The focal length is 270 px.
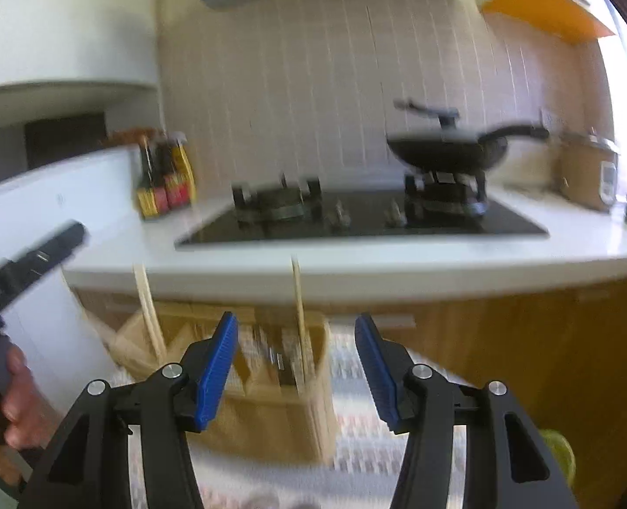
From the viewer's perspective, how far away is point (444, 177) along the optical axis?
0.530 meters

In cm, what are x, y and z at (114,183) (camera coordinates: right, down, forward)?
(-60.1, -21.8, 63.7)

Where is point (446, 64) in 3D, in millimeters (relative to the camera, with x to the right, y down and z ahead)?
(456, -628, 651)

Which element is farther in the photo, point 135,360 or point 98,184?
point 98,184

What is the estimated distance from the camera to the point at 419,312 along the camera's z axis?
0.372 meters

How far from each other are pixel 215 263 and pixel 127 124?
94.4cm

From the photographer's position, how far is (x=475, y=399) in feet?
0.224

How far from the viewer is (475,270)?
31.6 cm

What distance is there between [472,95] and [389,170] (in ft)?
1.388

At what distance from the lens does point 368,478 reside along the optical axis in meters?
0.185

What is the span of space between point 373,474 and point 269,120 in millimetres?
936

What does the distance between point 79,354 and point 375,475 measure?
2.410 feet

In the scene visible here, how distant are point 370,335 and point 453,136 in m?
0.493

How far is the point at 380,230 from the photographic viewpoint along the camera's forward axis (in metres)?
0.440

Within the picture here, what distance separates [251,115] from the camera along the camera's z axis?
2.680 ft

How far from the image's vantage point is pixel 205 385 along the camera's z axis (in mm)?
72

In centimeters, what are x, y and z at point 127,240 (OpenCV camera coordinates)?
(-47.4, -3.6, 57.3)

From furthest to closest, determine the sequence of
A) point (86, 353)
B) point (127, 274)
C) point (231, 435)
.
point (86, 353), point (127, 274), point (231, 435)

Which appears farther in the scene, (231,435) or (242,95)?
(242,95)

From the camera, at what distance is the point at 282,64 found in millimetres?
729

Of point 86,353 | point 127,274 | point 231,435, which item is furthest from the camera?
point 86,353

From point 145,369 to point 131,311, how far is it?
0.391m

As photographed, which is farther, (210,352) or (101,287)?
(101,287)
